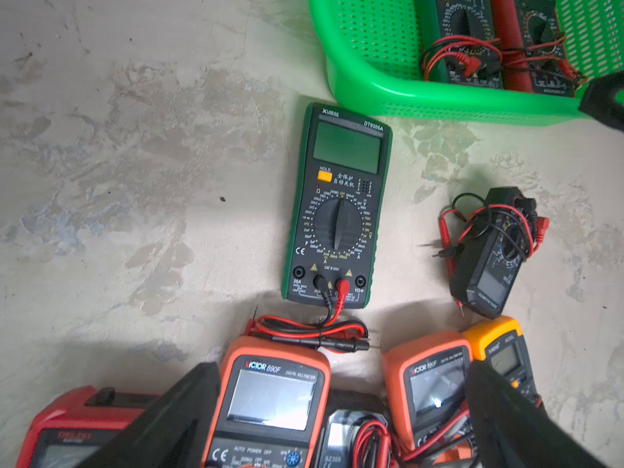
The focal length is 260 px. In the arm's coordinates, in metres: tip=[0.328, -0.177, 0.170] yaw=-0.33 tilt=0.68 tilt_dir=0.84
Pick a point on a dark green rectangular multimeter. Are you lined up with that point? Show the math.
Dark green rectangular multimeter: at (338, 210)
Where the gripper would land if lowered straight down: (297, 312)
Offset right in the picture: about 0.030 m
Offset up in the picture: about 0.084 m
Picture right, in the arm's axes = (cos(yaw), sin(yaw)) = (cos(-0.33), sin(-0.33)) = (0.946, -0.324)
Picture up, in the arm's axes = (-sin(yaw), cos(yaw)) = (0.324, 0.946)
Move = offset right * picture right + offset up * picture up = 0.030 * (0.946, -0.324) + 0.084 * (0.324, 0.946) = (0.056, 0.070) m
New position = tip + move = (0.328, -0.177) + (0.056, 0.070) = (0.384, -0.107) m
Distance to move = sqrt(0.056^2 + 0.070^2) = 0.090 m
Lined up (within 0.02 m)? 0.090 >= 0.02, so no
